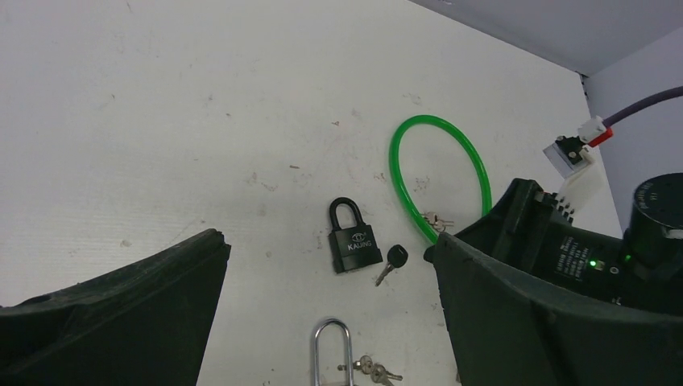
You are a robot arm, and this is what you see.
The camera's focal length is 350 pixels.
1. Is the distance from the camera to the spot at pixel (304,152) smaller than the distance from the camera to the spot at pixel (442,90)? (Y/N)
Y
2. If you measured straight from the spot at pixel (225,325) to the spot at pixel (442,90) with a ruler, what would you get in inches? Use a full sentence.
The real-world distance between the spot at pixel (225,325) and the spot at pixel (442,90) is approximately 19.1 inches.
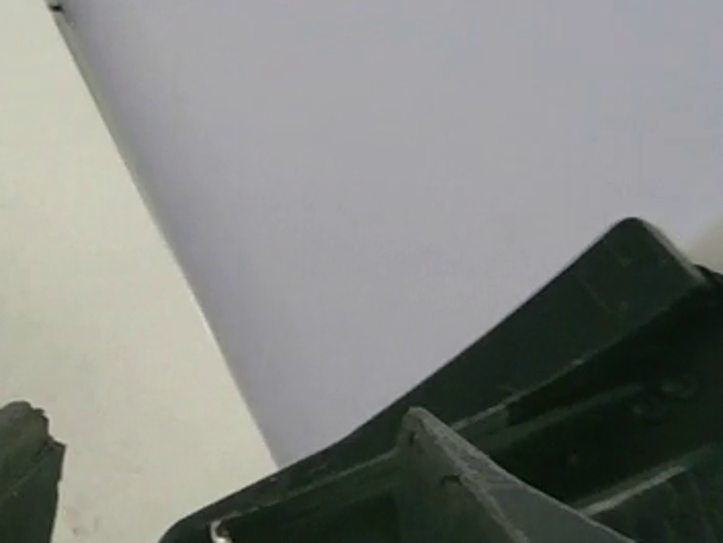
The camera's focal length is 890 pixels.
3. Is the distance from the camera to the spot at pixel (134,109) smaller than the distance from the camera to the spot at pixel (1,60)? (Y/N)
N
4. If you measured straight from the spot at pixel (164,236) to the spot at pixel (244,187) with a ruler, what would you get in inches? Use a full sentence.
The real-world distance between the spot at pixel (164,236) and the spot at pixel (244,187) is approximately 4.0 inches.
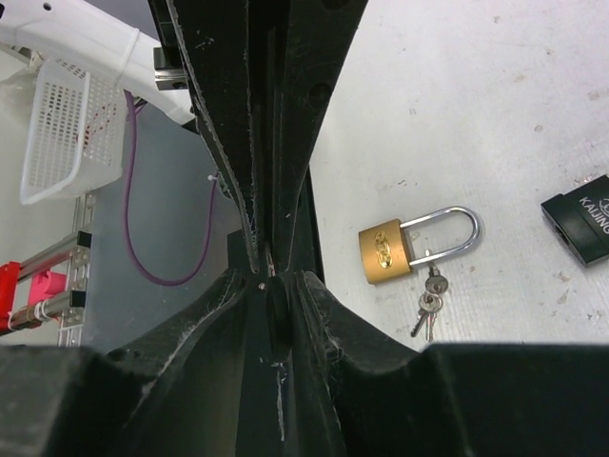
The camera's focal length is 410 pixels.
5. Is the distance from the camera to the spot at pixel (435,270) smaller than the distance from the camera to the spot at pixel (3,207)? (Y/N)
Y
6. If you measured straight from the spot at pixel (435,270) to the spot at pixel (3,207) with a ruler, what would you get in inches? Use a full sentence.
The real-world distance between the spot at pixel (435,270) and the spot at pixel (3,207) is approximately 94.4 inches.
